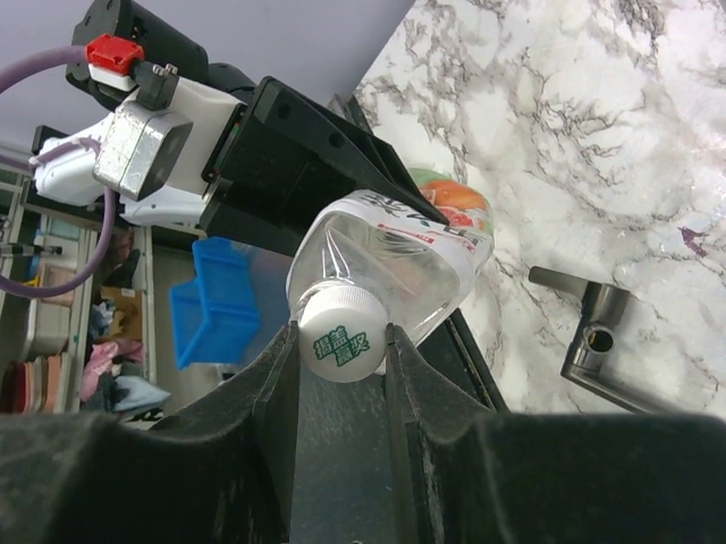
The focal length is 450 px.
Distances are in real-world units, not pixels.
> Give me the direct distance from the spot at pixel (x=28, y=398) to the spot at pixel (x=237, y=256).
It comes to 1390mm.
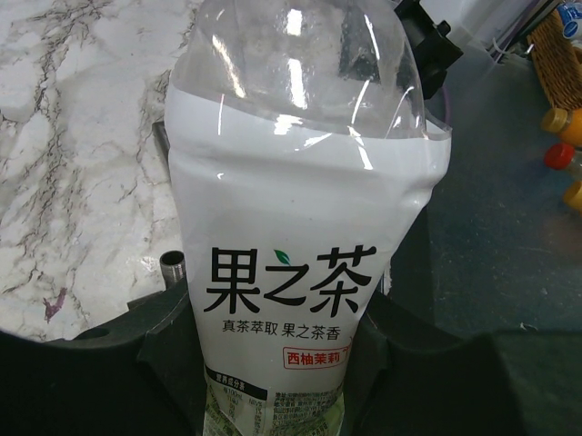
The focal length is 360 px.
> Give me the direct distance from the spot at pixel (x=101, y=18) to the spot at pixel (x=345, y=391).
It comes to 500mm.
